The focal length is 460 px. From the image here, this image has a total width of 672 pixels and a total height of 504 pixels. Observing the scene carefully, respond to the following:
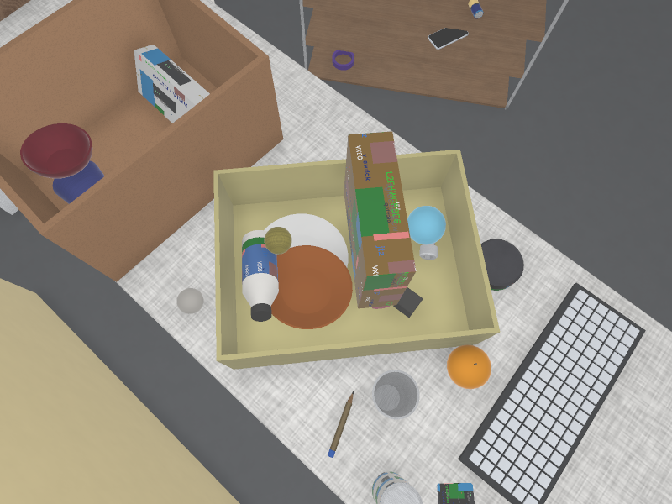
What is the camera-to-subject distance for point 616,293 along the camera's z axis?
2.633ft

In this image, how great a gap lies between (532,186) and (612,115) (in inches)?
19.89

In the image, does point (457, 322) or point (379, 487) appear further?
point (457, 322)

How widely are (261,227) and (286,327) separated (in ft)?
0.61

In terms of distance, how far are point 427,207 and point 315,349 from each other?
0.30 metres

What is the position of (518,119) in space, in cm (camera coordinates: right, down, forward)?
(76.0, -55.0, 193.3)

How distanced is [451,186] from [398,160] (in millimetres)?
111

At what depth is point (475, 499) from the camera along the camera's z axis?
694 mm

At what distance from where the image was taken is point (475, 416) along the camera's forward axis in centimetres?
73.4

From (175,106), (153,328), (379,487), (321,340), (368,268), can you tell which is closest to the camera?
(368,268)

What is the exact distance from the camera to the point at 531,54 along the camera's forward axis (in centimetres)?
204.8

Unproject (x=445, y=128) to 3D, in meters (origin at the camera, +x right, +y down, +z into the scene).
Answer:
(0.452, -0.511, 1.916)

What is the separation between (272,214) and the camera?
0.84 m

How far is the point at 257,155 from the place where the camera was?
0.87 meters

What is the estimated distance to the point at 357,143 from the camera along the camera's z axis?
62.9 centimetres

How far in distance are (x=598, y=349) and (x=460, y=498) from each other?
32.4 centimetres

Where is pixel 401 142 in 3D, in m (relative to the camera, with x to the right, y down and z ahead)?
(0.126, -0.213, 0.901)

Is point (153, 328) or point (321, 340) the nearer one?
point (321, 340)

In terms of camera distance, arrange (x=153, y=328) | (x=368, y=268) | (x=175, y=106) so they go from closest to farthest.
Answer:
(x=368, y=268), (x=175, y=106), (x=153, y=328)

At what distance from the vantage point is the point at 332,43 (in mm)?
1815

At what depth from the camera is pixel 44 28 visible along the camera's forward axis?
2.346ft

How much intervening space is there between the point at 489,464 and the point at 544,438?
9.7 cm

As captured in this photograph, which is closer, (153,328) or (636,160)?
(153,328)
